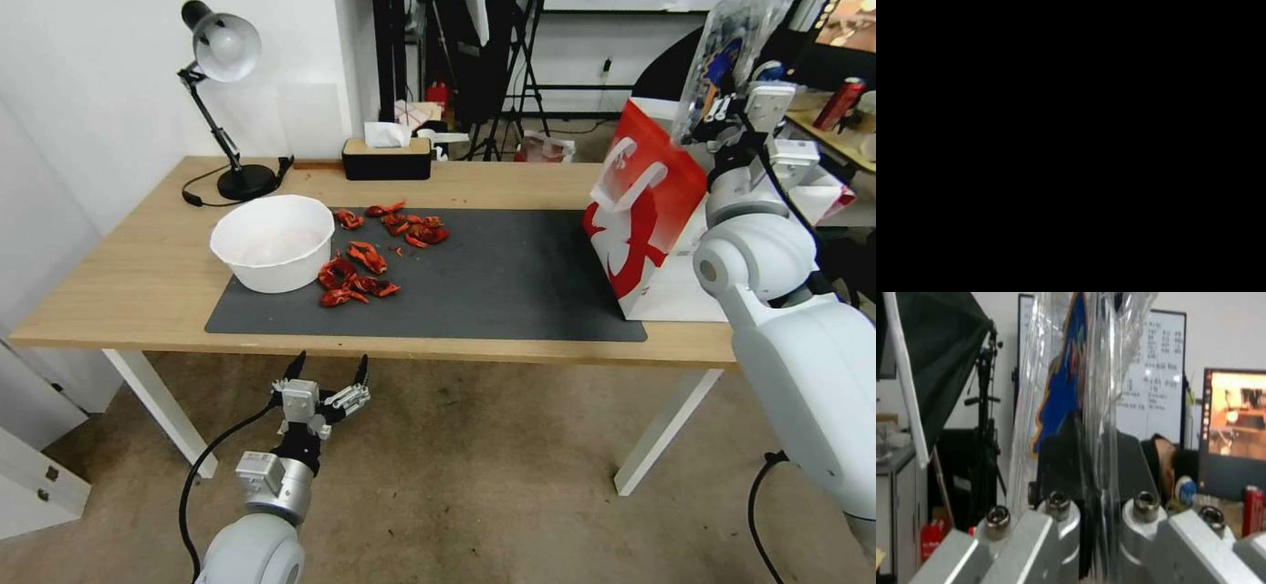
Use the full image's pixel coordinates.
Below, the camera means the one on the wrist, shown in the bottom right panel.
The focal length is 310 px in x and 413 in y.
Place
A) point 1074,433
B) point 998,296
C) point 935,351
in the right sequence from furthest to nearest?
point 998,296 → point 935,351 → point 1074,433

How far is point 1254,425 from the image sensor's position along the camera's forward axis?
3.637 feet

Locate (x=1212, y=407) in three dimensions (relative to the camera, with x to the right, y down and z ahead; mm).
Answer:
(531, -87, 1168)

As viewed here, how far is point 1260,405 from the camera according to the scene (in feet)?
3.612

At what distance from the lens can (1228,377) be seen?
3.754 ft

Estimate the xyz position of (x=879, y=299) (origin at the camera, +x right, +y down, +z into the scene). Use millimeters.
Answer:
(-694, -377, 1056)

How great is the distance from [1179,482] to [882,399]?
2.113m

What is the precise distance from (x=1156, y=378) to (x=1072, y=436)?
265.0 centimetres

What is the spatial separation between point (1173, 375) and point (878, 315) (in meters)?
2.268

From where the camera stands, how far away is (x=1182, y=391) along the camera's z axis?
271.6 centimetres

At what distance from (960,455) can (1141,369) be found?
5.307ft

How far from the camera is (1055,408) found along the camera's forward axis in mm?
150

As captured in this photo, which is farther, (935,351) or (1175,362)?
(1175,362)

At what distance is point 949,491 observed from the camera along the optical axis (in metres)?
2.482

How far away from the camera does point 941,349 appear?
3.491 feet

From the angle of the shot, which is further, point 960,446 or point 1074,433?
point 960,446

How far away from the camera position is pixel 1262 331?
110.56 inches
